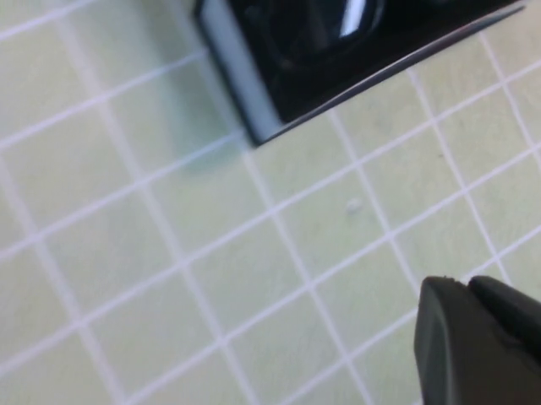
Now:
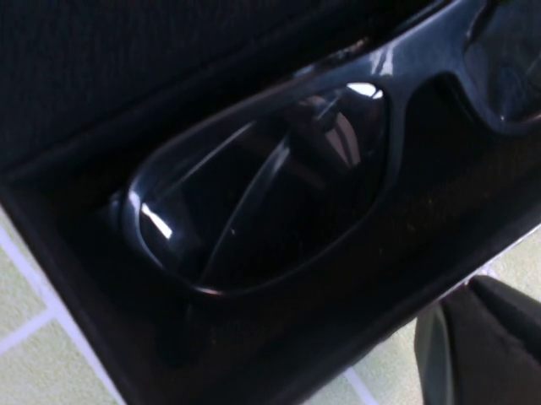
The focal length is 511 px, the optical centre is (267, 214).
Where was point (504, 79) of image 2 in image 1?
out of view
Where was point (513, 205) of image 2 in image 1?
[422, 19]
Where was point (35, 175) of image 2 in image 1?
out of view
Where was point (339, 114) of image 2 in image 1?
out of view
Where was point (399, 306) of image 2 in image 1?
[364, 52]
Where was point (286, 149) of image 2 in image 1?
out of view
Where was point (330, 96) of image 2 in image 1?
out of view
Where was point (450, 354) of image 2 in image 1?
on the gripper
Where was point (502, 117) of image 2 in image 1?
out of view
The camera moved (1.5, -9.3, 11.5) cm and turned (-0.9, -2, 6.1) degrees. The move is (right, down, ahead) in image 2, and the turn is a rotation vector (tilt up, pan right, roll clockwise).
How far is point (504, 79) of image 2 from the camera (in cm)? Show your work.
Same point in image 1: out of view, so can't triangulate
Depth by eye ≈ 10.6 cm
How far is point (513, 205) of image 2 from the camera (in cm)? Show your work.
Same point in image 1: (422, 19)
Lens distortion: small
Corrected for the turn = (422, 19) rotated by (0.9, 2, -6.1) degrees = (420, -9)
Shift in y = -9 - 205 = -214 px
Pixels from centre = -9 - 214 = -223 px
Depth = (focal length · move down - pixels from centre · move ahead) / shift = (511 · (-9.3) - (-223) · 11.5) / (-214) = (-4752.3 - (-2564.5)) / (-214) = -2187.8 / (-214) = 10.2 cm
